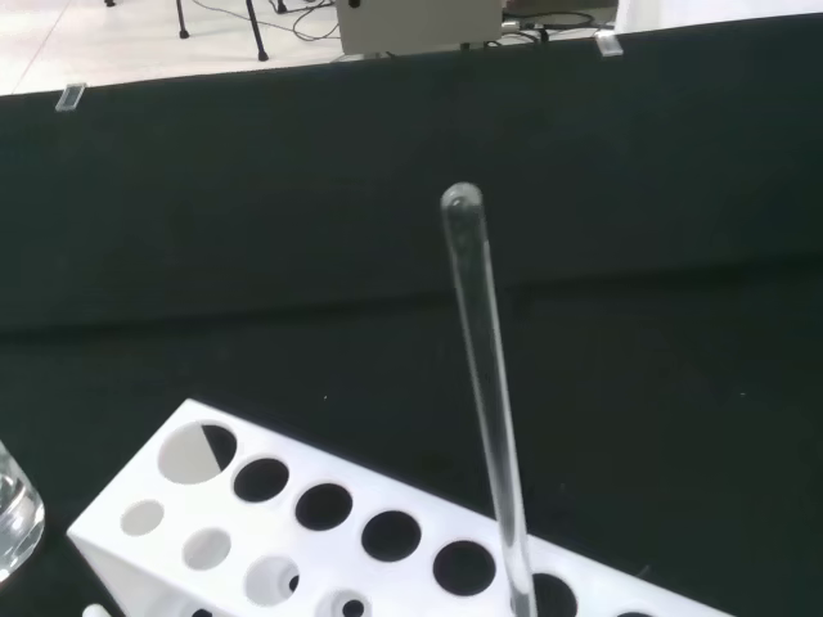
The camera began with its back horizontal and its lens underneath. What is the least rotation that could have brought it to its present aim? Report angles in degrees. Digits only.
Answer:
47
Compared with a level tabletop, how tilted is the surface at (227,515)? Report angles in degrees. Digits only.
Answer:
2
